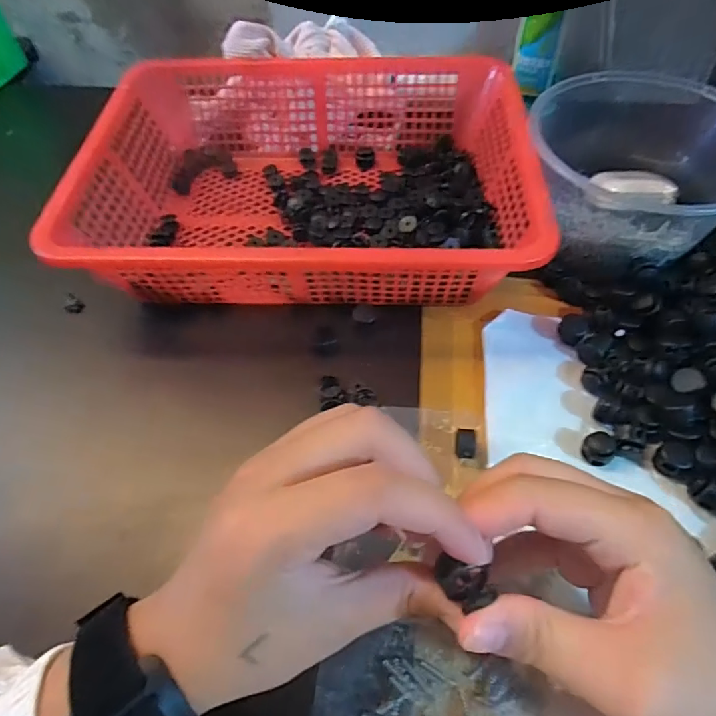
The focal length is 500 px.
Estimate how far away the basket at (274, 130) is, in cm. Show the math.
Edges: (29, 235), (559, 232)
Physical span ≈ 38.6 cm
Span in the image = sqrt((559 - 29)^2 + (235 - 232)^2) = 530 px
Depth = focal length * physical span / span in the image = 500 * 38.6 / 530 = 36.4 cm
